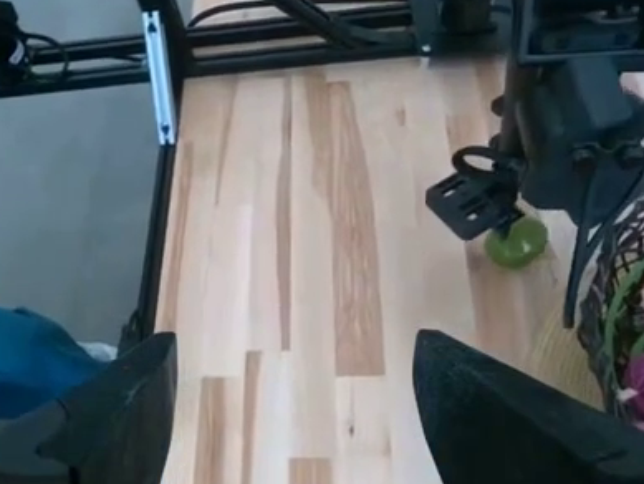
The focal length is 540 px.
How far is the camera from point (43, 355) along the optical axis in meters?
0.90

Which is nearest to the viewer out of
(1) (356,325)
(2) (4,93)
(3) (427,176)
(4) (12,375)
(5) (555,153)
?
(5) (555,153)

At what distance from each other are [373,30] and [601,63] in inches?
16.46

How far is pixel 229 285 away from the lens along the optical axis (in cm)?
56.9

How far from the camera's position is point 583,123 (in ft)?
1.07

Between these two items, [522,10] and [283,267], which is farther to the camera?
[283,267]

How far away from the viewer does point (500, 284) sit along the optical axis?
1.816ft

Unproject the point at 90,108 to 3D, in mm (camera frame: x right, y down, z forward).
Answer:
(-927, -536, 2056)

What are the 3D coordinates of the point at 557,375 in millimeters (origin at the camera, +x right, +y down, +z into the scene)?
(207, 119, 506)

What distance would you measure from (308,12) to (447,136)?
0.22m

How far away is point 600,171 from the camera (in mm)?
343

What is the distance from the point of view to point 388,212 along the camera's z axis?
602 millimetres

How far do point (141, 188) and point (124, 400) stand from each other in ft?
6.20

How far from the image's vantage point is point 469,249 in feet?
1.89

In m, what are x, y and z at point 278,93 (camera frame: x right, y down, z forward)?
(-0.058, -0.191, 0.701)

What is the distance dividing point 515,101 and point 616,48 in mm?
68

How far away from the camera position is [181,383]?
517 millimetres

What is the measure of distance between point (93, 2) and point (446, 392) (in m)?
2.84

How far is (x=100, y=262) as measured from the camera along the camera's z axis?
67.13 inches

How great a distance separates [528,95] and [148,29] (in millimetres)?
467

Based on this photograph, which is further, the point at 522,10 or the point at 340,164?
the point at 340,164

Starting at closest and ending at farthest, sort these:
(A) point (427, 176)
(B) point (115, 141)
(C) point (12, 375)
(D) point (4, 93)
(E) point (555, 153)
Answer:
(E) point (555, 153)
(A) point (427, 176)
(D) point (4, 93)
(C) point (12, 375)
(B) point (115, 141)

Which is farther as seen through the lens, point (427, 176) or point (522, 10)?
point (427, 176)
